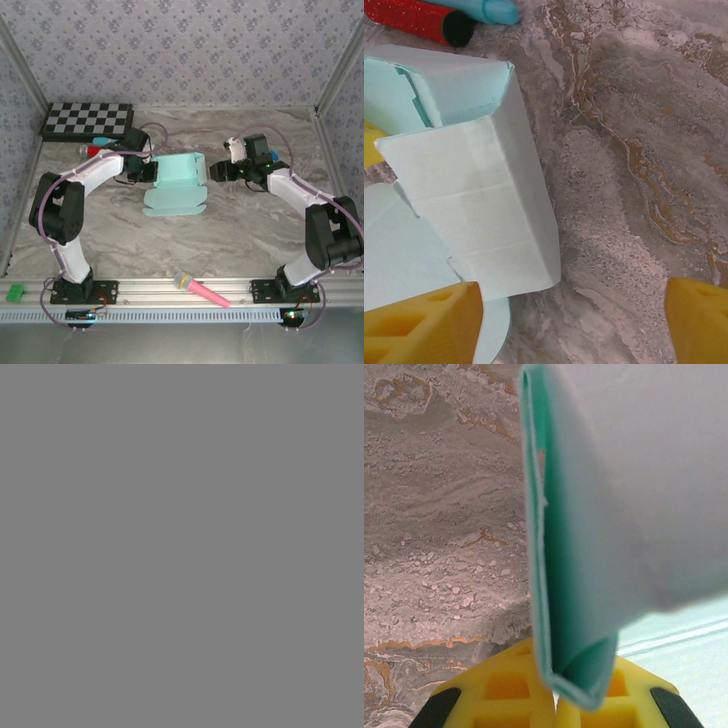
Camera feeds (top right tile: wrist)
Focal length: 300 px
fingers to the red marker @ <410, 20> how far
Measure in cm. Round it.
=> Something like 40 centimetres.
